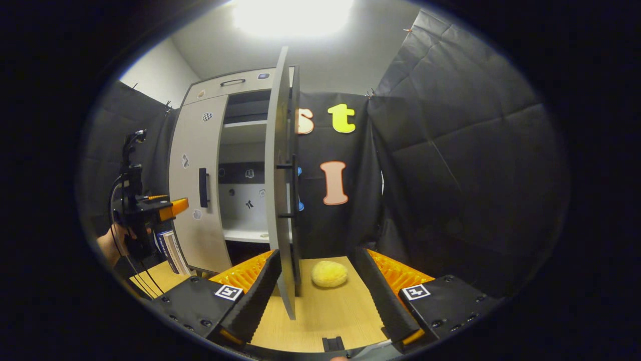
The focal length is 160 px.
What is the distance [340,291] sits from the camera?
613 mm

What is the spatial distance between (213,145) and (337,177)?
81.4 cm

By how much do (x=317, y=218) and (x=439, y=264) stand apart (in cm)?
83.2

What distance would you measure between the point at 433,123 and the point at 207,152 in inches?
32.33

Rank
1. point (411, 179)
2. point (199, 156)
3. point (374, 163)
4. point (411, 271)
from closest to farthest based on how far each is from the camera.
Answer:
1. point (411, 271)
2. point (199, 156)
3. point (411, 179)
4. point (374, 163)

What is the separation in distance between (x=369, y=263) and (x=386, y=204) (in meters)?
0.996

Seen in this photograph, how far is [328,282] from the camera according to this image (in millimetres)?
641

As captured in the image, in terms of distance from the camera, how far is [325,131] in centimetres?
109.7

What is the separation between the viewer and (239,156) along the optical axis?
78.6cm

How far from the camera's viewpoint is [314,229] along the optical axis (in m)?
1.088

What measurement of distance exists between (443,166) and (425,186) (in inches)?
5.74

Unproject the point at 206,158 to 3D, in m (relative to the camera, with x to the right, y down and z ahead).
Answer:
(-0.414, -0.104, 0.462)

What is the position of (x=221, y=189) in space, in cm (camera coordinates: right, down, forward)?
(-56.5, 3.5, 78.4)

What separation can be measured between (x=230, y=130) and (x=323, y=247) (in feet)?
3.397

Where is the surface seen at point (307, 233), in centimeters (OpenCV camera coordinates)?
(-10.1, 39.0, 107.9)

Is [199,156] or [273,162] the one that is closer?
[273,162]

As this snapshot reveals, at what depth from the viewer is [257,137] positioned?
0.664 meters

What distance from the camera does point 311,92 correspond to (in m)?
1.105

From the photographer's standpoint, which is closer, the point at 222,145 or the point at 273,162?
the point at 273,162

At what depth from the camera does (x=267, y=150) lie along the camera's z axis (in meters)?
0.257

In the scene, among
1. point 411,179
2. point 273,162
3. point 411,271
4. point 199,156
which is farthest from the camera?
point 411,179

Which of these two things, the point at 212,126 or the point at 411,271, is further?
the point at 212,126

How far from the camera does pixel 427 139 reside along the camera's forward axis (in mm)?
492
